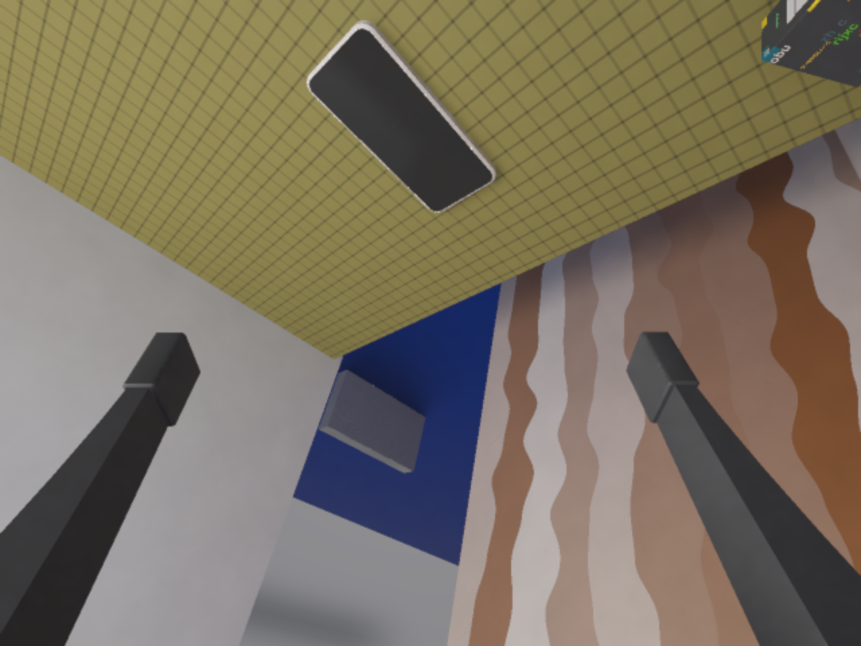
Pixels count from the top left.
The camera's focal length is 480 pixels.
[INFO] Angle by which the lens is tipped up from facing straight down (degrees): 55
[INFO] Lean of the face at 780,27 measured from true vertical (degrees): 1
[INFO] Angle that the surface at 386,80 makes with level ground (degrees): 0
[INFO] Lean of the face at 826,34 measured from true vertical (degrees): 74
